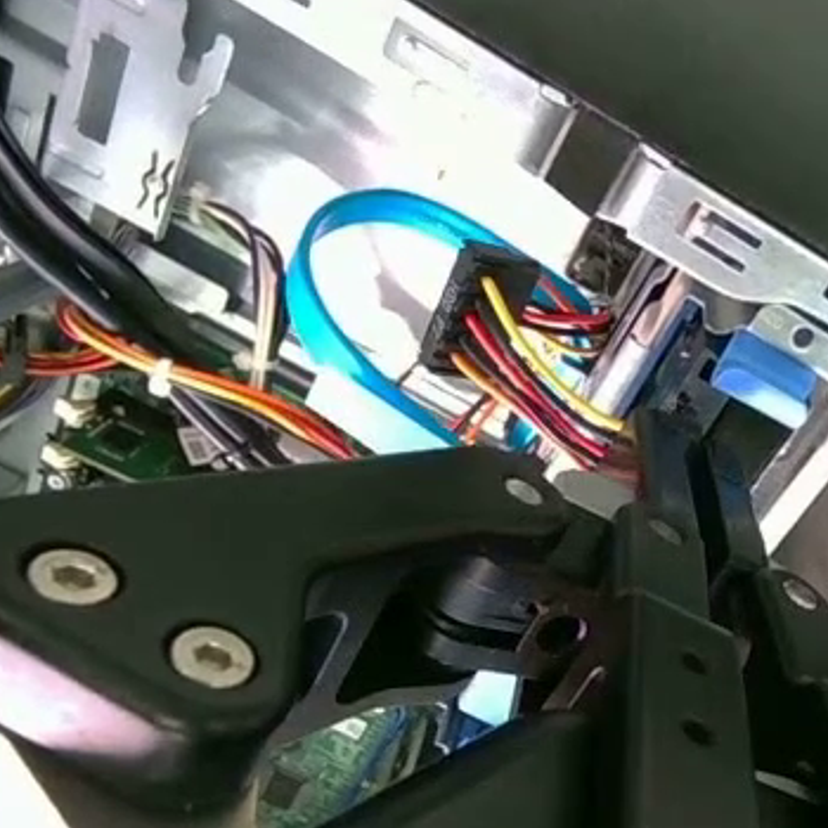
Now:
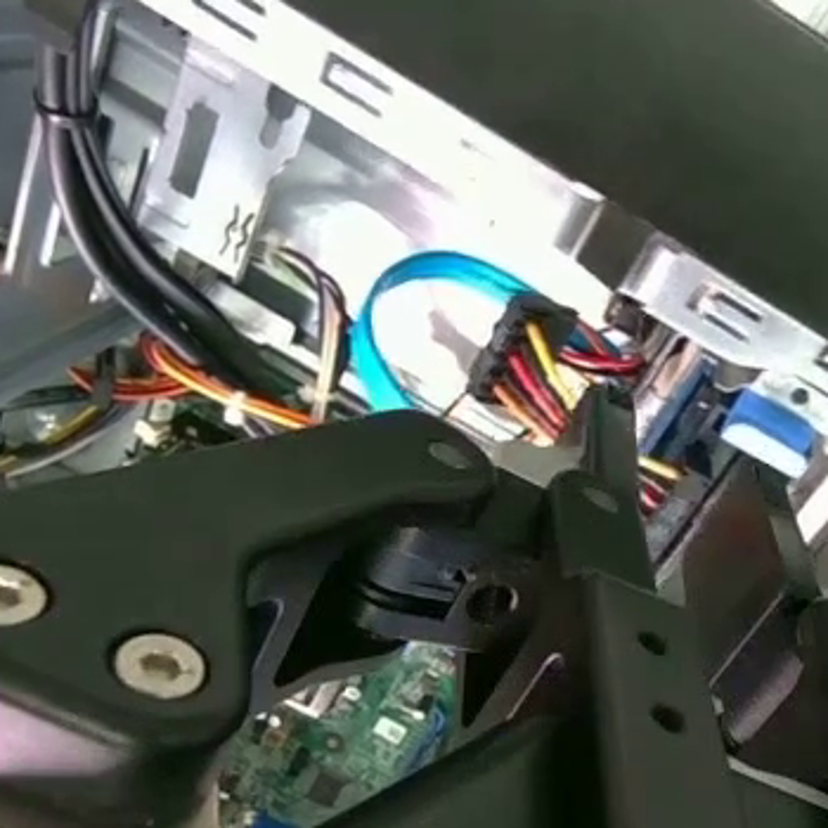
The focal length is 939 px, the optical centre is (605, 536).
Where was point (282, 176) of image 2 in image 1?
[206, 120]
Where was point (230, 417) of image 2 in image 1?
[155, 388]
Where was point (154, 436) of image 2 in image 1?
[77, 416]
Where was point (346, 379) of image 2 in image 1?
[286, 348]
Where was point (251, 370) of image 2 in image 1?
[183, 341]
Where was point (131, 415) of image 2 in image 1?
[50, 393]
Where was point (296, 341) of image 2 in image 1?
[231, 309]
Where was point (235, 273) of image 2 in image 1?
[156, 229]
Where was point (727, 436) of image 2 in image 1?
[717, 384]
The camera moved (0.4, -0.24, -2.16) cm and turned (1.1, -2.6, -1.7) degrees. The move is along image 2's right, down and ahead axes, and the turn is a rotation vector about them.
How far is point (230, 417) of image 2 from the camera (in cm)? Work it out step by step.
Match in image 1: (155, 388)
Lens distortion: small
Without the rotation = (155, 388) rotated by (-1.1, 2.6, 1.7) degrees = (212, 397)
Parallax in y = 397 - 417 = -20 px
Pixels from centre = 397 - 536 = -139 px
Depth = (focal length * move down - pixels from centre * move ahead) / parallax = (939 * (-0.24) - (-139) * (-2.16)) / (-20) = (-225.36 - 300.24) / (-20) = -525.6 / (-20) = 26.3 cm
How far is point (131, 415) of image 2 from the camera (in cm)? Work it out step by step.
Match in image 1: (50, 393)
Lens distortion: small
Without the rotation = (50, 393) rotated by (-1.1, 2.6, 1.7) degrees = (112, 399)
Parallax in x = 112 - 131 = -19 px
Pixels from centre = 112 - 605 = -493 px
Depth = (focal length * move right - pixels from centre * move ahead) / parallax = (939 * 0.4 - (-493) * (-2.16)) / (-19) = (375.6 - 1064.88) / (-19) = -689.28 / (-19) = 36.3 cm
